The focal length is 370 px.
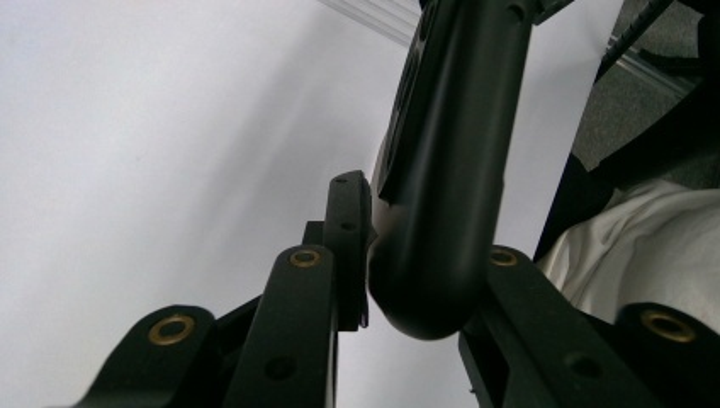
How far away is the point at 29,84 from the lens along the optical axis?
0.223m

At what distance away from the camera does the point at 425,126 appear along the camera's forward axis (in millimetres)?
77

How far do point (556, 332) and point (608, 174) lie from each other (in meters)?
0.519

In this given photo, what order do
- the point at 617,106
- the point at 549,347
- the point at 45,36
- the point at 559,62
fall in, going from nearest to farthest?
1. the point at 549,347
2. the point at 45,36
3. the point at 559,62
4. the point at 617,106

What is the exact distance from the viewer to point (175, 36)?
0.243m

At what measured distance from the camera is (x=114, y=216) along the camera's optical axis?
21.8 centimetres

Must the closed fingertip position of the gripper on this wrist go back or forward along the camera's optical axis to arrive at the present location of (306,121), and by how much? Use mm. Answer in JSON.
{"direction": "forward", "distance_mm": 137}

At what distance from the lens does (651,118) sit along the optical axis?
3.269 feet

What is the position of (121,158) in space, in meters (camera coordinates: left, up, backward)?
(0.146, 0.028, -0.224)

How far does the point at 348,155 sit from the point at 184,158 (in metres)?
0.105

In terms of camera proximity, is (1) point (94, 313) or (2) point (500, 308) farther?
(1) point (94, 313)

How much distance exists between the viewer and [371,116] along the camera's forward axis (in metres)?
0.257

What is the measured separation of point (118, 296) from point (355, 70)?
0.680 ft

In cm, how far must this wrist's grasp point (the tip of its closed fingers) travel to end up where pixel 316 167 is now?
14.1

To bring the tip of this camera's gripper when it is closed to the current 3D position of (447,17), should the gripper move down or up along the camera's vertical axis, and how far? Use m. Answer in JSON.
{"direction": "up", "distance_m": 0.041}

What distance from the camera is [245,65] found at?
9.76 inches

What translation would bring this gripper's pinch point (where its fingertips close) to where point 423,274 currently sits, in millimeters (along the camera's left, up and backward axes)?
(-2, -11, 41)

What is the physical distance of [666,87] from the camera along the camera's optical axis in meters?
1.027

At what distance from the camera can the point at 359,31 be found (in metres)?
0.267

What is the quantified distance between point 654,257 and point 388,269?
0.959 feet

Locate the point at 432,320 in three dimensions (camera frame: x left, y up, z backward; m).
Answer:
(-0.014, -0.023, -0.072)

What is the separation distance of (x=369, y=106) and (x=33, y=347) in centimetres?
24.3

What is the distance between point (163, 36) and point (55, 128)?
8.7 cm

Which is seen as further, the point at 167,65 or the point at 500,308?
the point at 167,65

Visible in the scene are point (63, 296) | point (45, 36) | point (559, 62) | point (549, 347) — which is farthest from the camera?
point (559, 62)

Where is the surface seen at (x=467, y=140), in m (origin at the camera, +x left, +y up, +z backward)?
(-0.020, 0.012, -0.069)
